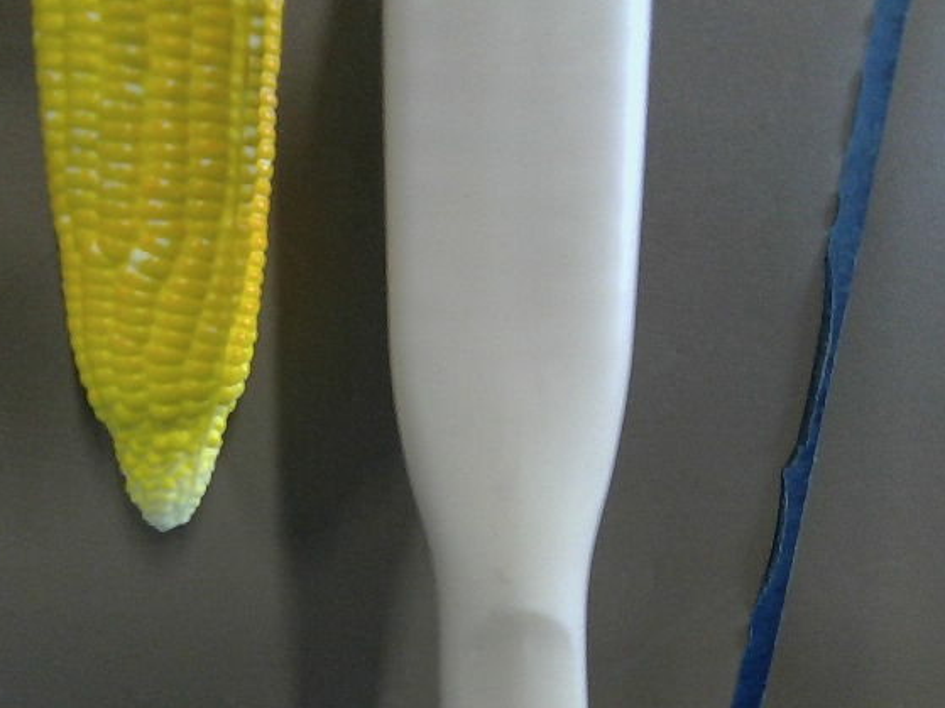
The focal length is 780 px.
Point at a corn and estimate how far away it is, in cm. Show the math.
Pixel: (156, 73)
Endpoints: (61, 255), (264, 255)
Apparent span = 264 - 61 = 203 px
Real span: about 4.3 cm
Depth = focal length * real span / apparent span = 780 * 4.3 / 203 = 16.5 cm
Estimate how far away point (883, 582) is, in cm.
25.0
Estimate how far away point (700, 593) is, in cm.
24.5
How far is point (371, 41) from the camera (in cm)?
20.1
